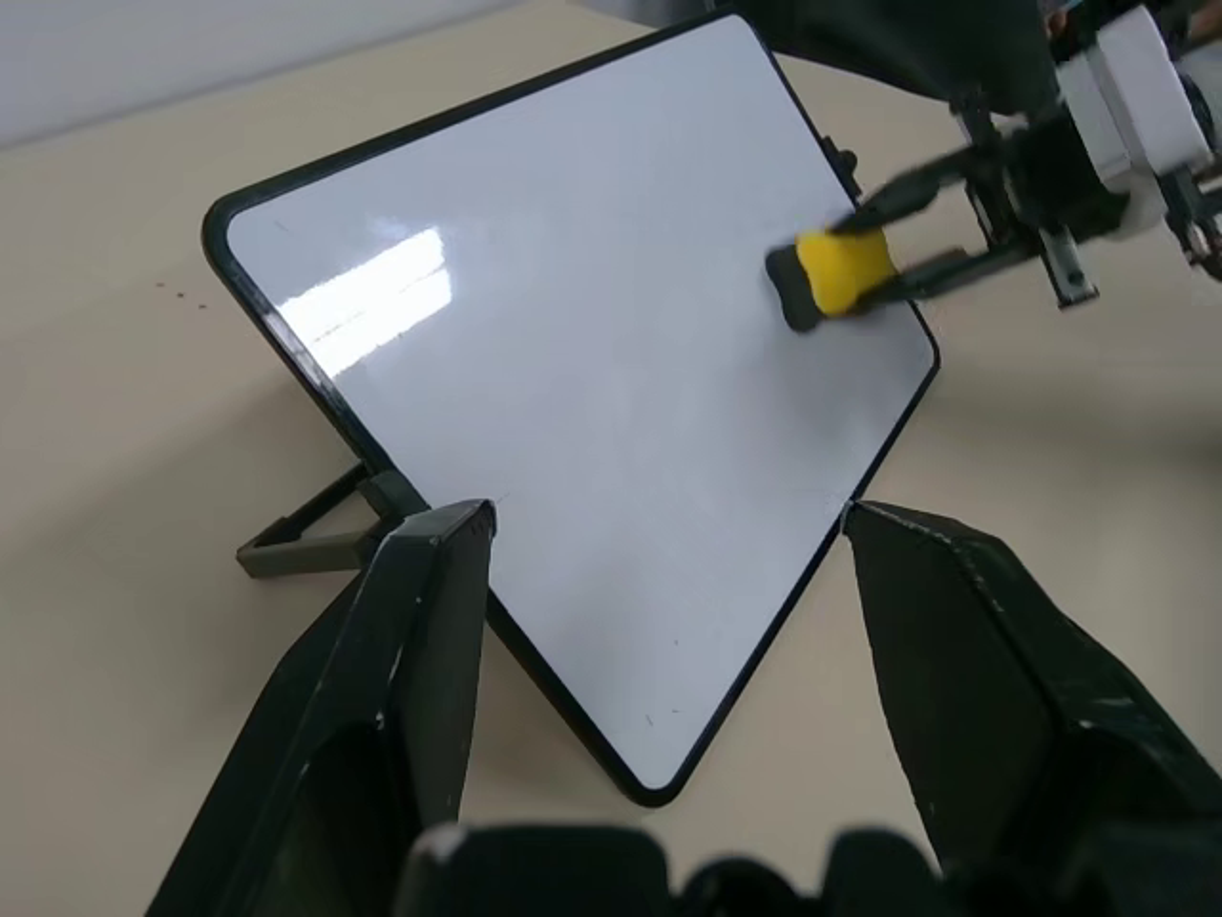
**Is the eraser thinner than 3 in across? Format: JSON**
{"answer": true}

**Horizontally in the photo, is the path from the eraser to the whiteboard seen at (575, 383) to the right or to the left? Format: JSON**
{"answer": "left"}

